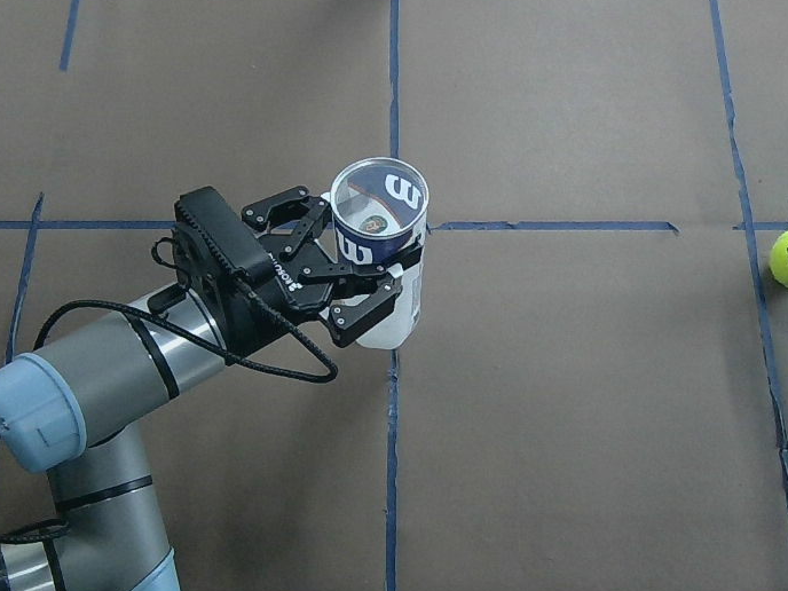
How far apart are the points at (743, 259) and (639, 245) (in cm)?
11.6
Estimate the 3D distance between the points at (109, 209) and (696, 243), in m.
0.658
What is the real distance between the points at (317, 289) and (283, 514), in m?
0.281
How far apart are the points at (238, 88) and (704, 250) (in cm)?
57.3
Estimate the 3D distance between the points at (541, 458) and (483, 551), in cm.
10.9
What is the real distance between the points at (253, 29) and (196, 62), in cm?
8.2
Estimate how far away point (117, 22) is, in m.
0.984
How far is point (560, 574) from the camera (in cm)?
76.6
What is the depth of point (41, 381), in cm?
51.6
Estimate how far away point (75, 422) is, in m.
0.523
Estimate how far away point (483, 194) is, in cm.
90.9
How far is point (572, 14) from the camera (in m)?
1.007
